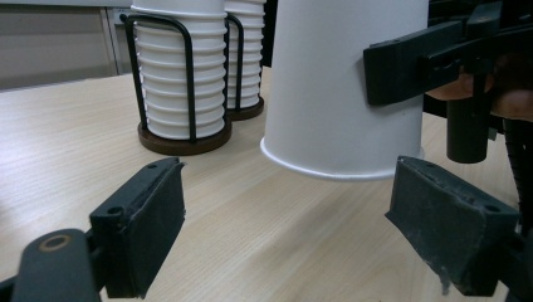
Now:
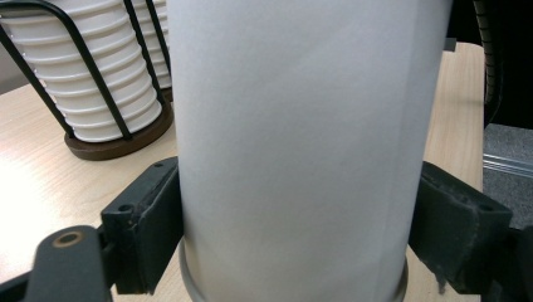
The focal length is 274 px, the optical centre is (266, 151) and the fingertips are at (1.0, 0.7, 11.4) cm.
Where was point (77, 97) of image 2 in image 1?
[165, 97]
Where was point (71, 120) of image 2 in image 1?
[151, 114]
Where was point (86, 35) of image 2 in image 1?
[194, 51]
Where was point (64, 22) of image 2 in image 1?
[185, 38]
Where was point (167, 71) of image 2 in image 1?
[235, 94]
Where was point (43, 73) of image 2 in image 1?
[146, 71]
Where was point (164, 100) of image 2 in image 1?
[227, 118]
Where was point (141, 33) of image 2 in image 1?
[228, 59]
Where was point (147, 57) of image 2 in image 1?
[226, 80]
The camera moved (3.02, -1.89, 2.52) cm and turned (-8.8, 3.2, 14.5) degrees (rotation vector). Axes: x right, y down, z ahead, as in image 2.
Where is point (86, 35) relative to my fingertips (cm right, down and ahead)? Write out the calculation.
In image 1: (194, 51)
Lens distortion: small
Without the rotation = (194, 51) rotated by (8.8, -3.2, -14.5) degrees = (142, 24)
Shift in x = 142 − 86 = 56 px
Pixels from centre = 142 − 266 = -124 px
Depth = (focal length × move right − pixels from centre × move ahead) / shift = (274 × 3.02 − (-124) × 2.52) / 56 = (827.48 − (-312.48)) / 56 = 1139.96 / 56 = 20.4 cm
Right of the camera ≈ -13.6 cm
Down from the camera ≈ -8.7 cm
Offset = (right, down, depth) − fingertips = (-13.6, -8.7, 20.4) − (1.0, 0.7, 11.4) = (-14.6, -9.4, 9.0) cm
Would closing now pinch that exact spot? no
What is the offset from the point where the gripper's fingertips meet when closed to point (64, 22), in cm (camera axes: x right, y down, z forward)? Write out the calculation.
In image 1: (185, 38)
Lens distortion: small
Without the rotation = (185, 38) rotated by (8.8, -3.2, -14.5) degrees = (127, 11)
Shift in x = 127 − 64 = 63 px
Pixels from centre = 127 − 266 = -139 px
Depth = (focal length × move right − pixels from centre × move ahead) / shift = (274 × 3.02 − (-139) × 2.52) / 63 = (827.48 − (-350.28)) / 63 = 1177.76 / 63 = 18.7 cm
Right of the camera ≈ -14.0 cm
Down from the camera ≈ -8.9 cm
Offset = (right, down, depth) − fingertips = (-14.0, -8.9, 18.7) − (1.0, 0.7, 11.4) = (-15.0, -9.6, 7.3) cm
Would closing now pinch that exact spot? no
